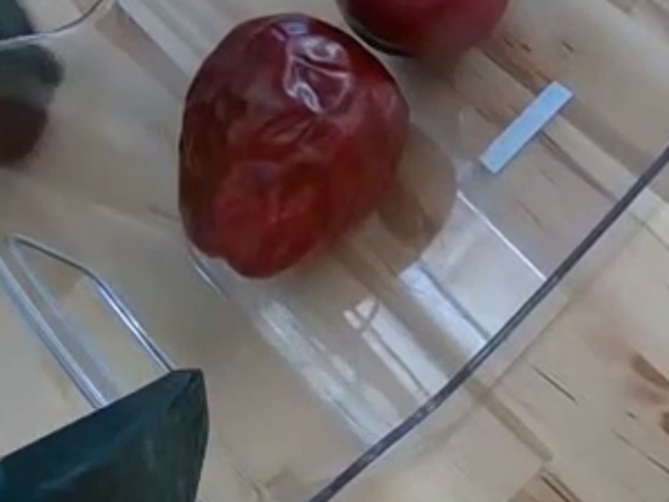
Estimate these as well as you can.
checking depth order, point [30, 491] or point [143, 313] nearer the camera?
Point [30, 491]

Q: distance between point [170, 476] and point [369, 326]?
Approximately 180 mm

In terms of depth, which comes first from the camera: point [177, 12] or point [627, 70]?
Point [627, 70]

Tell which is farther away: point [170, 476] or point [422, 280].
Point [422, 280]

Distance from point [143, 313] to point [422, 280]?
Approximately 121 mm

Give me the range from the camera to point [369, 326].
Approximately 271 mm

